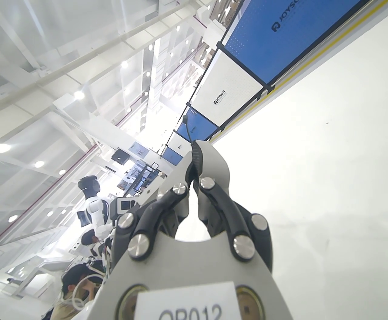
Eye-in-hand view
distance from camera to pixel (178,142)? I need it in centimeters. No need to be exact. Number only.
409

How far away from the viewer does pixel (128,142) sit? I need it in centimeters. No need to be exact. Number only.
460

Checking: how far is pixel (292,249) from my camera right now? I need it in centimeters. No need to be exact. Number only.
16

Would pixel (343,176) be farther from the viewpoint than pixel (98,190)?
No

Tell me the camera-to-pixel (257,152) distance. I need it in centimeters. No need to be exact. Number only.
34

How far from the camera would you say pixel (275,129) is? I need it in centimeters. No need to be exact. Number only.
33

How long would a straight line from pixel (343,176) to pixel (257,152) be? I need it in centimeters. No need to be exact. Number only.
19

